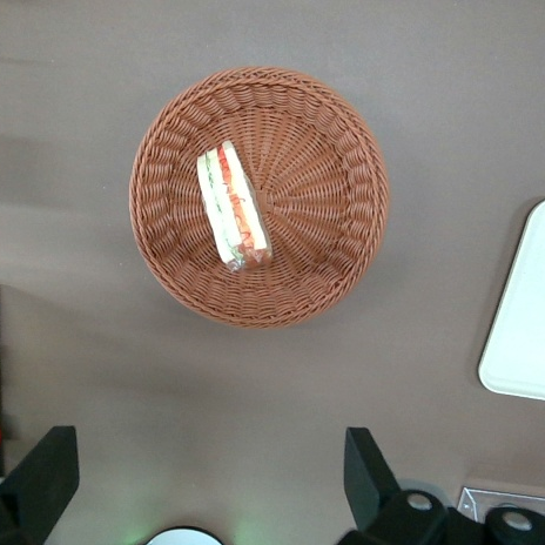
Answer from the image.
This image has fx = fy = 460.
the sandwich up/down offset (gripper frame): Up by 8.4cm.
the basket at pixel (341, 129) lateral side vs the fingertips: Right.
the basket vertical alignment error from the tool axis, hand camera: Up by 16.8cm.
the sandwich approach depth from fingertips: 33.1cm.
